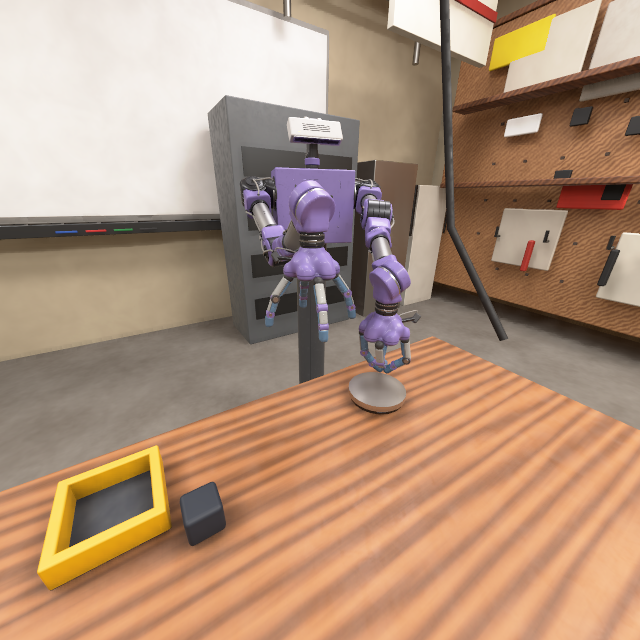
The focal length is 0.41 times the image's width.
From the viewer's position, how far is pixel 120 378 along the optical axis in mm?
2191

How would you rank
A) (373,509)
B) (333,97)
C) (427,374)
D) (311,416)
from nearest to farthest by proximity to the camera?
(373,509)
(311,416)
(427,374)
(333,97)

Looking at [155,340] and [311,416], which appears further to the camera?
[155,340]

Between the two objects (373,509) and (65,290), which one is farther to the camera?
(65,290)

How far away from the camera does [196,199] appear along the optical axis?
2611 mm

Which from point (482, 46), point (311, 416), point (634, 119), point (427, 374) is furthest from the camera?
point (482, 46)

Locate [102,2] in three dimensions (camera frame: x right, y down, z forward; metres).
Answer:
(-1.481, -2.161, 1.918)

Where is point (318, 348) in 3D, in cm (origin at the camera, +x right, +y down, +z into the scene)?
(-0.8, 15.6, 153.8)

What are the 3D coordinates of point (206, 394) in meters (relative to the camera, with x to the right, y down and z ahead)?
(-0.815, 0.535, 2.024)

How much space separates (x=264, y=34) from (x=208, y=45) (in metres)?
0.527

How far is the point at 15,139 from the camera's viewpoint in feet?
6.294

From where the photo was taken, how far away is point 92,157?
214.8cm

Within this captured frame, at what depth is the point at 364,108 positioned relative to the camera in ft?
11.070

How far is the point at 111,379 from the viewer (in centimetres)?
217.8

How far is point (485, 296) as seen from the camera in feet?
3.463

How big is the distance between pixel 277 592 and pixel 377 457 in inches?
11.75

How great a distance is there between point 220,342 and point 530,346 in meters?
3.017

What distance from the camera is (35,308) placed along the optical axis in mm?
2400

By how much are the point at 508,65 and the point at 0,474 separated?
4907 mm

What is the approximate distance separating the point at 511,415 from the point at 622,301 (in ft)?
8.484

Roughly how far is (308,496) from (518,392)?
27.13 inches

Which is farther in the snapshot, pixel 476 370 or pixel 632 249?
pixel 632 249

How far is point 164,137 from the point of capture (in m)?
2.336
